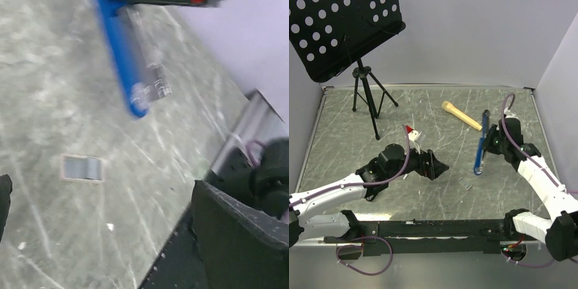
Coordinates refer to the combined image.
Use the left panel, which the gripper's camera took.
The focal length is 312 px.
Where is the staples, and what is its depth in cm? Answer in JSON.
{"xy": [81, 167], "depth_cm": 37.2}
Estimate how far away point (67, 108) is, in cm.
39.5
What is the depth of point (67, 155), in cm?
37.0
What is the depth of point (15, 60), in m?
0.381
